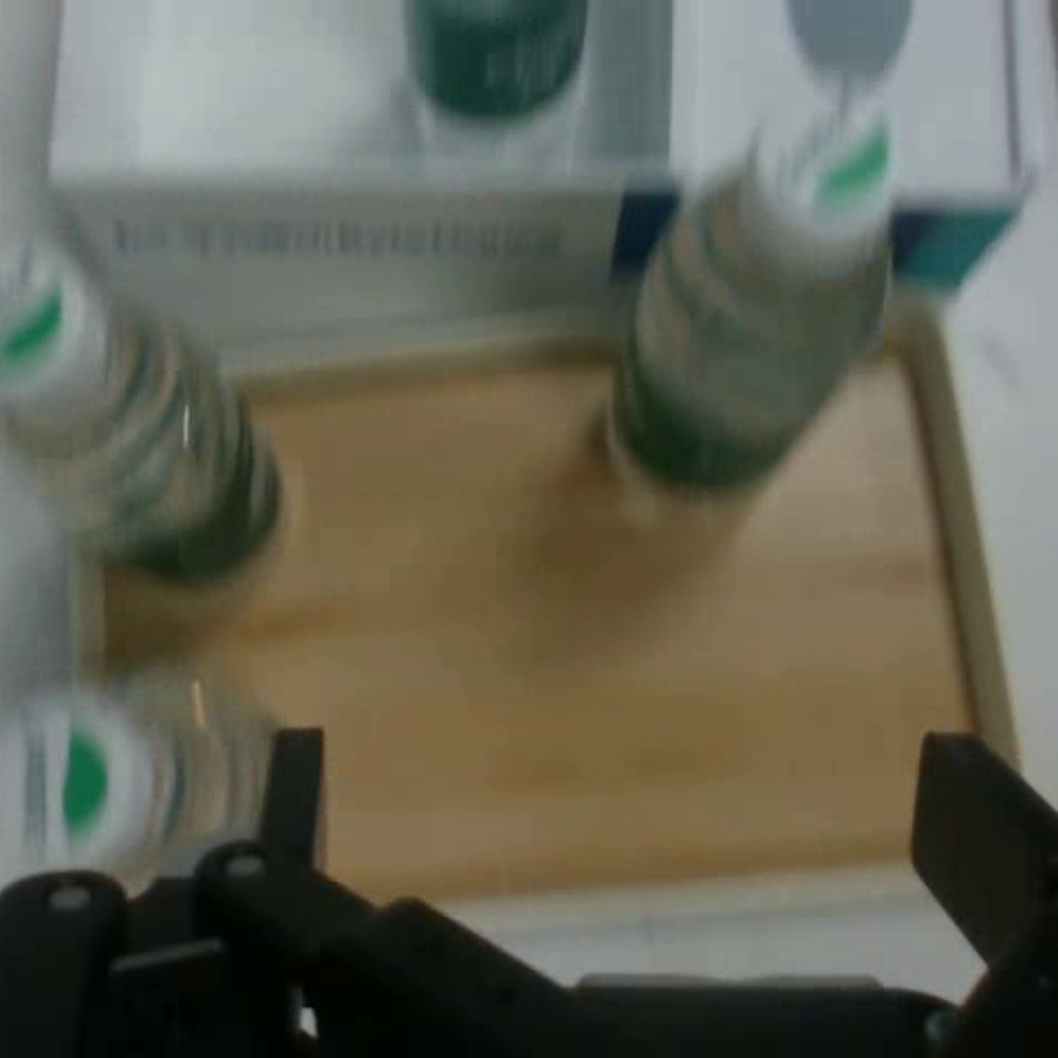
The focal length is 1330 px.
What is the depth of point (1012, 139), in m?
0.398
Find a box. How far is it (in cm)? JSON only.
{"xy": [250, 181], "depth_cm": 41.2}
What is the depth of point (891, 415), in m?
0.452
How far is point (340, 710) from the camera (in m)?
0.445
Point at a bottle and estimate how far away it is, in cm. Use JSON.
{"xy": [113, 413], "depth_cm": 31.8}
